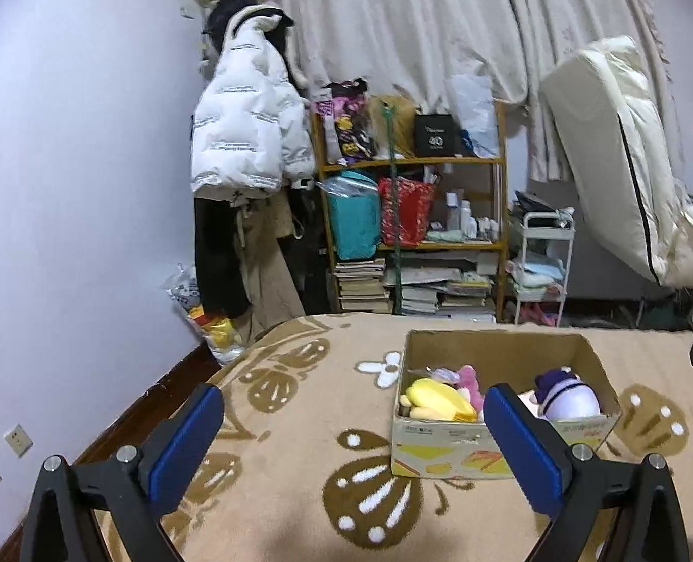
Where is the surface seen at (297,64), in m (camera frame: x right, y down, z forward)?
(-0.215, -0.941, 1.100)

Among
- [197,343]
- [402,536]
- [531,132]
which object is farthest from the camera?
[197,343]

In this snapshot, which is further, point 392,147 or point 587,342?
point 392,147

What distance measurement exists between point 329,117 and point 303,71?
381 millimetres

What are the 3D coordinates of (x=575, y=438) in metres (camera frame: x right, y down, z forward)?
(0.231, 0.156, 0.220)

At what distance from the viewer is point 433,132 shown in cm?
100.5

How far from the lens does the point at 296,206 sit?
1297 mm

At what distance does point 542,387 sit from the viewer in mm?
300

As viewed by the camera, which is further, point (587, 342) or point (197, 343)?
point (197, 343)

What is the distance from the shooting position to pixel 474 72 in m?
0.936

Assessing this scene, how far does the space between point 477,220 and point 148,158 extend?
135.0 centimetres

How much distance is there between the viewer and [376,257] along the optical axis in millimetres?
1222

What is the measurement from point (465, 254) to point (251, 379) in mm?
985

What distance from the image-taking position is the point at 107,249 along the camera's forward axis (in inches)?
33.86

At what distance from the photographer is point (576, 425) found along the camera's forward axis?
21.2 centimetres

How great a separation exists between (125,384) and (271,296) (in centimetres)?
70.3

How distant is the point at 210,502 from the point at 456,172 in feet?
4.590

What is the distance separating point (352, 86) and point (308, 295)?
0.877 meters

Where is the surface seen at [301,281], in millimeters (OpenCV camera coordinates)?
(-187, 2, 1297)

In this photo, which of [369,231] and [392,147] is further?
[369,231]

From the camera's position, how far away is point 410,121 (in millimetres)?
1032

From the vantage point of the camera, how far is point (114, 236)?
0.886 meters

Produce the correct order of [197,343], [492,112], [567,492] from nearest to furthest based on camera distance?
[567,492] < [492,112] < [197,343]
